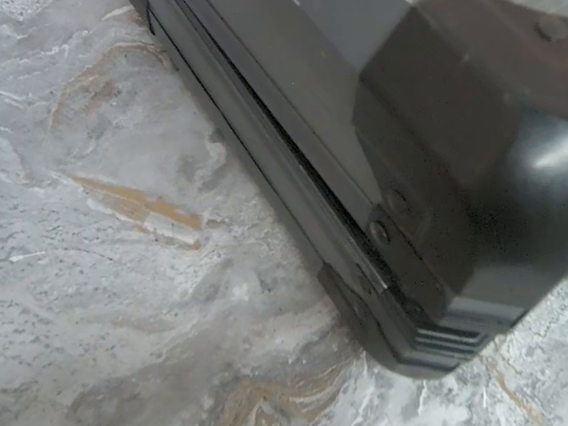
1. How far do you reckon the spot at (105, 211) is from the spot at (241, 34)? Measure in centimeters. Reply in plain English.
Roughly 9.0 centimetres in a straight line.
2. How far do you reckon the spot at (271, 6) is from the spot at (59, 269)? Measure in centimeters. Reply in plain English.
Roughly 11.7 centimetres in a straight line.
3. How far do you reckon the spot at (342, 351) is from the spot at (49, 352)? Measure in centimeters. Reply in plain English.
Roughly 9.1 centimetres in a straight line.
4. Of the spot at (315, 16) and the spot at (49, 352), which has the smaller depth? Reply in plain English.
Closer: the spot at (315, 16)
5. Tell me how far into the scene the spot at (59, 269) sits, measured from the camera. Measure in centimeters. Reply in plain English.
Roughly 18.5 centimetres.
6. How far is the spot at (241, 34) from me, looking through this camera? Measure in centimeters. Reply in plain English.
It's about 13.3 centimetres away.
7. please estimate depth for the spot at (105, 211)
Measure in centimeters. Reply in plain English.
The spot at (105, 211) sits about 19.4 centimetres away.
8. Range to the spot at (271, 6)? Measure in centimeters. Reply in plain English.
11.2 centimetres or so.
